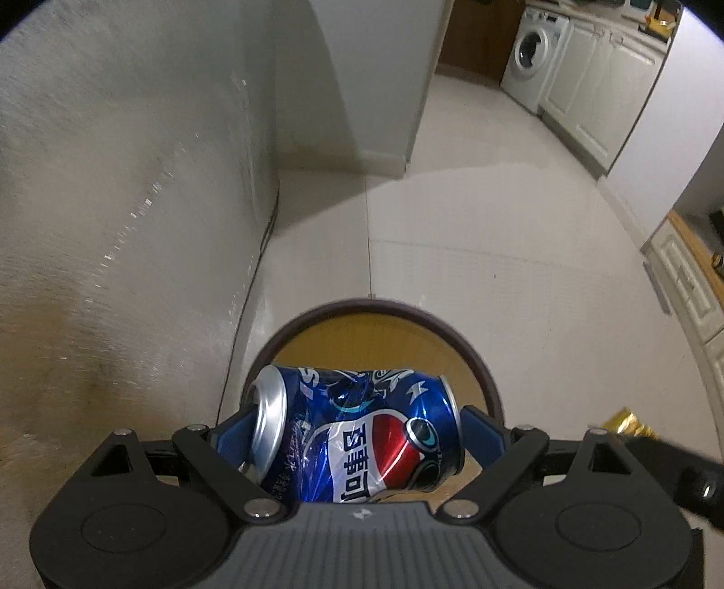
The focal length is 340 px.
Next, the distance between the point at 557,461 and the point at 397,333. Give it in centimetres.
29.2 centimetres
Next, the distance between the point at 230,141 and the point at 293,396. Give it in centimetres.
44.6 centimetres
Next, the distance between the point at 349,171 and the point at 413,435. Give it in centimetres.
96.4 centimetres
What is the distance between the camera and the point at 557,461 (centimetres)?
8.6 centimetres
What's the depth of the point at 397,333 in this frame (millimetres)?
375 millimetres
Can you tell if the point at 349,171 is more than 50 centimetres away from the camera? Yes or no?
yes
